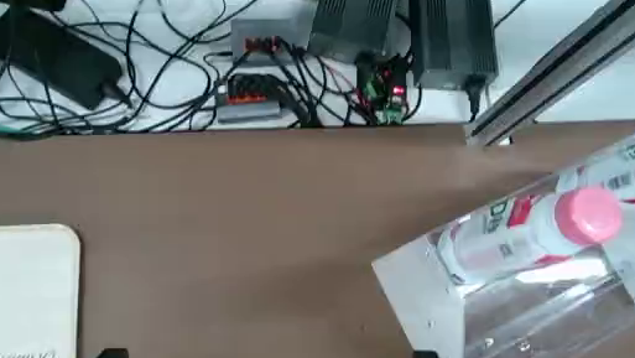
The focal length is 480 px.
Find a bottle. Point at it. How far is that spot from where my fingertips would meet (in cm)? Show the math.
Where the fingertips would meet: pixel (273, 357), depth ≈ 15.6 cm
Bottle: pixel (510, 237), depth ≈ 37.8 cm
Ahead = object depth - fingertip depth = 37.8 - 15.6 = 22.2 cm
Right of the fingertips ≈ 17.5 cm
Down from the fingertips ≈ -2.2 cm
Distance = sqrt(ahead^2 + right^2 + down^2) = sqrt(22.2^2 + 17.5^2 + (-2.2)^2) = 28.4 cm
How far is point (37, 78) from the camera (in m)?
0.69
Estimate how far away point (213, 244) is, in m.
0.68
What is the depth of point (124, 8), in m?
0.76
